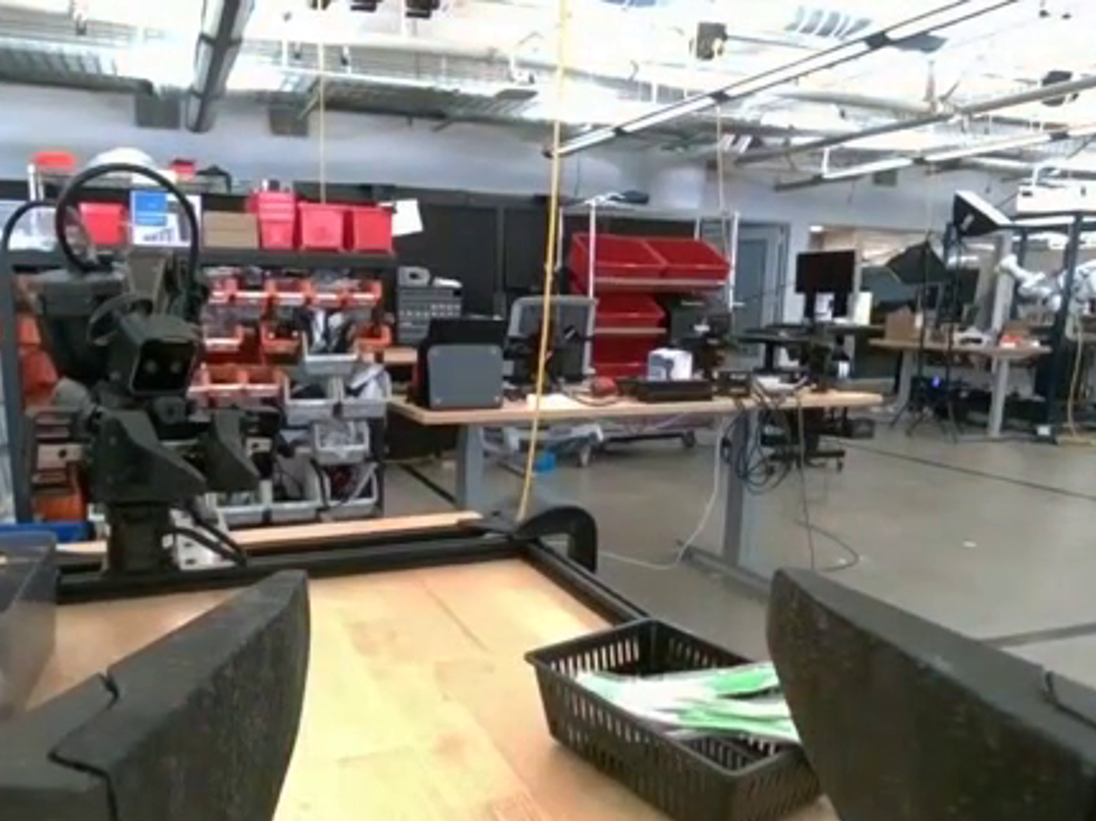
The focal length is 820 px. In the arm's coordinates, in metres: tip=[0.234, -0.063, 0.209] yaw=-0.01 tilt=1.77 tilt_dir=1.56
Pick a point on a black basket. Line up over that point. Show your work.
Black basket: pixel (726, 784)
Where the gripper would land: below the picture
Error right in the picture ≈ 0.113 m
Error up in the picture ≈ 0.240 m
Picture right, in the arm's axes = (cos(yaw), sin(yaw)) = (cos(-0.01), sin(-0.01)) = (1.000, -0.010)
Picture up, in the arm's axes = (-sin(yaw), cos(yaw)) = (0.010, 1.000)
Move = error right × picture right + error up × picture up = 0.113 × (1.000, -0.010) + 0.240 × (0.010, 1.000) = (0.115, 0.239) m
New position = tip + move = (0.234, -0.063) + (0.115, 0.239) = (0.349, 0.176) m
Length of the move = √(0.115² + 0.239²) = 0.265 m
Already lined up (within 0.02 m)? 0.265 ≥ 0.02, so no
